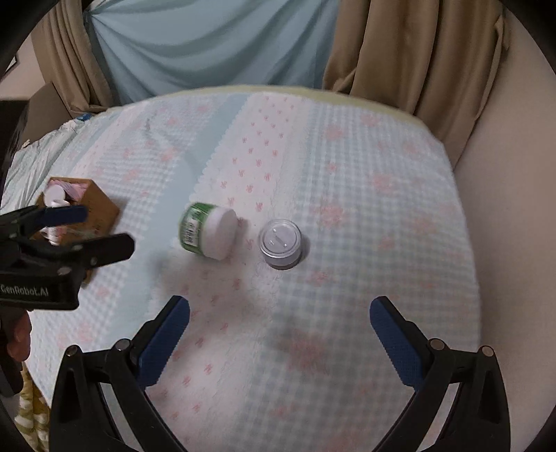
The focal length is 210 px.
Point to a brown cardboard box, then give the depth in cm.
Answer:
[99, 205], 27.5 cm

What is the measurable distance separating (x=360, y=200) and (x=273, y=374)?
267 mm

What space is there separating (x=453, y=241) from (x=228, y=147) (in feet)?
1.421

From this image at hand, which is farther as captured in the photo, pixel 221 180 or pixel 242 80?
pixel 242 80

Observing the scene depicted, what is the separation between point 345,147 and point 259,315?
0.317 m

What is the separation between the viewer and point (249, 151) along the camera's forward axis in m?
0.364

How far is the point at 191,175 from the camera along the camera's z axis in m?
0.347

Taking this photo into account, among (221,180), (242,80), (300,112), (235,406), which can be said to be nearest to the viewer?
(235,406)

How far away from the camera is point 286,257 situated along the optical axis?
236 mm

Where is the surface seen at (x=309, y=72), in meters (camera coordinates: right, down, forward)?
(0.111, -0.583, 0.598)

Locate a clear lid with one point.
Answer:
[280, 243]

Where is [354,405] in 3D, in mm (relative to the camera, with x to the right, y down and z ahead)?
(88, 198, 178)

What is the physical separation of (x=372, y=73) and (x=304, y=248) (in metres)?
0.518

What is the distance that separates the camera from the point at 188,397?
0.618 ft

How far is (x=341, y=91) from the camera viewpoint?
49.1cm

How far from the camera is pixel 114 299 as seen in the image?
0.816ft

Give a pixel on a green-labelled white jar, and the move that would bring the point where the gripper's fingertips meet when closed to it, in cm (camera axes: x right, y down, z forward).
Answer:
(207,230), offset (-8.1, -4.2, 10.3)

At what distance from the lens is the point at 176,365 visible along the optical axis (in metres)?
0.209

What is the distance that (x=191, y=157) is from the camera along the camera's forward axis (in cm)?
36.9

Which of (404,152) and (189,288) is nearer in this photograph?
(189,288)
